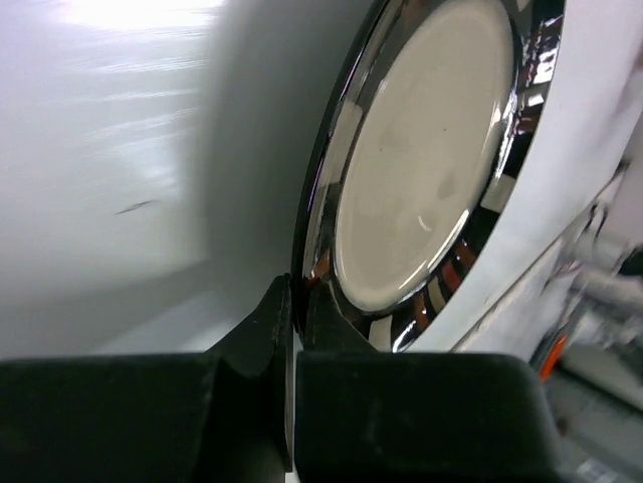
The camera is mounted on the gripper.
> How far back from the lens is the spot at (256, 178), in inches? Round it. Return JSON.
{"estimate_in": 6}
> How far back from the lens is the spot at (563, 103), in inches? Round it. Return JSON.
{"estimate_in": 14}
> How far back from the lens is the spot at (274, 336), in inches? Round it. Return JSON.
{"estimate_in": 4}
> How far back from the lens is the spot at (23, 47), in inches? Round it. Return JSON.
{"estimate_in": 3}
